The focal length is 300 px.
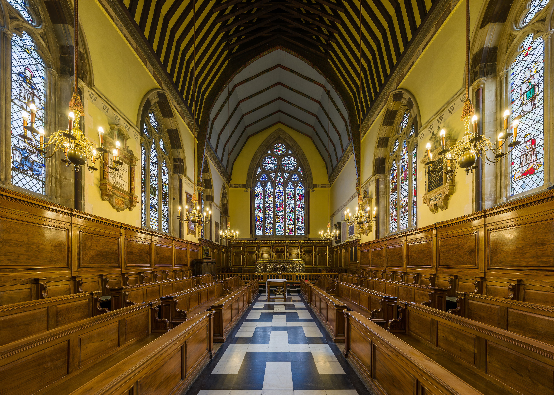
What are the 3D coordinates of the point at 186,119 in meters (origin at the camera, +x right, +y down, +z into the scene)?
(-3.63, -3.16, 12.27)

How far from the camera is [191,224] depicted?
12.9 metres

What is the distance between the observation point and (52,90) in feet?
19.3

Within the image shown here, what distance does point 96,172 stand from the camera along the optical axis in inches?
254

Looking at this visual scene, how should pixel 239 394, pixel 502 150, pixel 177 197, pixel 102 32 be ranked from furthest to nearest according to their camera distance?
pixel 177 197
pixel 102 32
pixel 502 150
pixel 239 394

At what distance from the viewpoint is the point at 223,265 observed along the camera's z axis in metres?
18.9

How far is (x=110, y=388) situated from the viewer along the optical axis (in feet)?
6.34

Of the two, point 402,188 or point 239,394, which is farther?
point 402,188

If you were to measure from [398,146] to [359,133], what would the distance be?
74.6 inches

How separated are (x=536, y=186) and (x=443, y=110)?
278cm

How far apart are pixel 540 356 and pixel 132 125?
887 cm

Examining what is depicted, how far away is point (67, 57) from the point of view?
596 centimetres

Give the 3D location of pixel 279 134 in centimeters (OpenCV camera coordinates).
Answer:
(19, -449, 2156)

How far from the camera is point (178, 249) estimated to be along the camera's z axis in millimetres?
11062

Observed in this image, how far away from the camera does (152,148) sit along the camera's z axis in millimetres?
10570

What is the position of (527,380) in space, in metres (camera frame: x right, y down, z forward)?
(2.01, 1.48, 2.45)

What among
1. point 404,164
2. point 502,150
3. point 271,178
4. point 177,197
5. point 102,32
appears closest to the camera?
point 502,150

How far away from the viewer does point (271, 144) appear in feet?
70.8

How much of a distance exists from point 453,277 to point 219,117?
42.4ft

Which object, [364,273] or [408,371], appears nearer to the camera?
[408,371]

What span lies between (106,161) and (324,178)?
16.2m

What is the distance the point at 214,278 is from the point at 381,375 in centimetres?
1154

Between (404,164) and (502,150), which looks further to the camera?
(404,164)
